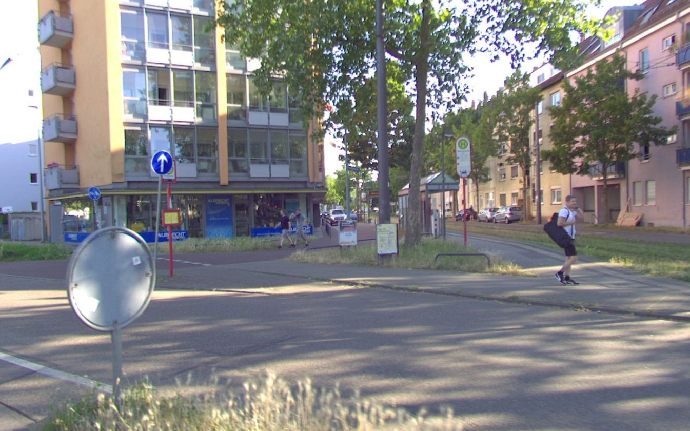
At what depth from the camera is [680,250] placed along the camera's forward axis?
16289mm

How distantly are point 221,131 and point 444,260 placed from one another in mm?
16244

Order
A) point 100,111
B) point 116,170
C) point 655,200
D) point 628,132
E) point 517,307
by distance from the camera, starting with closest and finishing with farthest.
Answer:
point 517,307 < point 116,170 < point 100,111 < point 628,132 < point 655,200

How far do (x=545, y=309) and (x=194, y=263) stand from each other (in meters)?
12.6

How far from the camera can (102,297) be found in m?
10.2

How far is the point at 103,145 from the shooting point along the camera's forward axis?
2588 centimetres

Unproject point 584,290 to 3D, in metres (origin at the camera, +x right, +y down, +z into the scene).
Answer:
(4.29, 1.31, 9.31)

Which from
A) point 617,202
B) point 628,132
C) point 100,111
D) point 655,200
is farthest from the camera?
point 617,202

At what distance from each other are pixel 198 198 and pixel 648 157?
3002 centimetres

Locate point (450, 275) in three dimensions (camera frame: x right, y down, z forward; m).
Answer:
(2.51, 1.39, 12.30)

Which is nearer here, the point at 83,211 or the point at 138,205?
the point at 83,211

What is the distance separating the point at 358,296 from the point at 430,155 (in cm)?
5601

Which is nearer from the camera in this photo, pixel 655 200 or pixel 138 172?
pixel 138 172

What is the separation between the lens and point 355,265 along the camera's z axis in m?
15.3

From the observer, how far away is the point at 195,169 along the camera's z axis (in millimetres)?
25885

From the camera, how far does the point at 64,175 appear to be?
28.0 meters

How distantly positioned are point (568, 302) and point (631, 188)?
31315 mm

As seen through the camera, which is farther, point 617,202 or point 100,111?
point 617,202

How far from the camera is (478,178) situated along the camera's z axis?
57.2 metres

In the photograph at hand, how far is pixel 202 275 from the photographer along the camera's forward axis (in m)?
13.7

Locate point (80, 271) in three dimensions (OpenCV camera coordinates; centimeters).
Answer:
(-827, 170, 1576)

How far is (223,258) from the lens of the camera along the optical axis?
18.8 metres

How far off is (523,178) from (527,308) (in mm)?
46284
